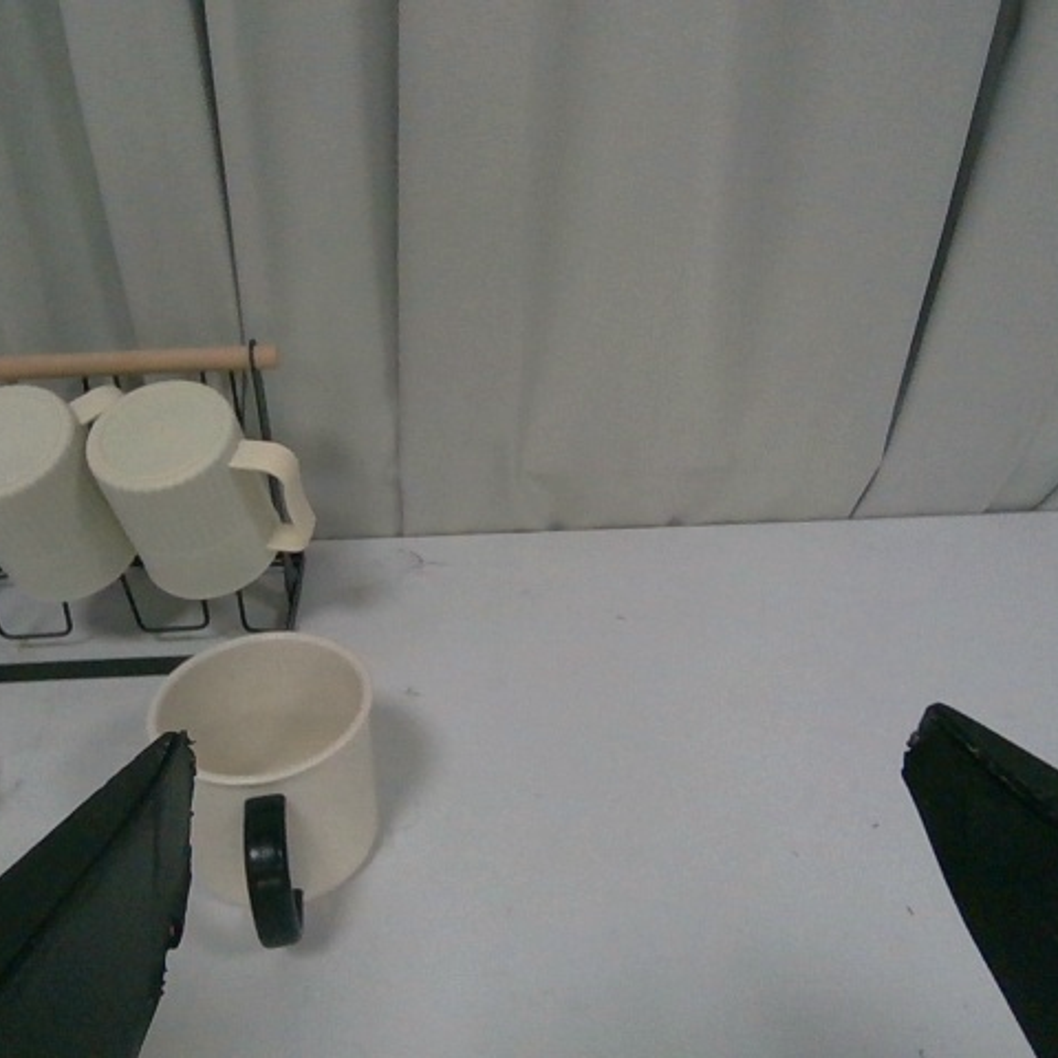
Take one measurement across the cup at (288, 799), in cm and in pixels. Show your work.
Actual span ≈ 11.8 cm
Opposite edges: (237, 639), (319, 895)
Apparent span = sqrt((319 - 237)^2 + (895 - 639)^2) = 269 px
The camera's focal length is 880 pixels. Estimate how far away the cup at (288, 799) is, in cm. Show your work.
Depth = focal length * actual span / apparent span = 880 * 11.8 / 269 = 38.6 cm
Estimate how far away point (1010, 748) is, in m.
0.088
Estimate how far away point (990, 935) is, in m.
0.087
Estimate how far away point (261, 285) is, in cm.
51.1
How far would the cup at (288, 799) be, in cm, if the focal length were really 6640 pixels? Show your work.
Depth = focal length * actual span / apparent span = 6640 * 11.8 / 269 = 291.3 cm
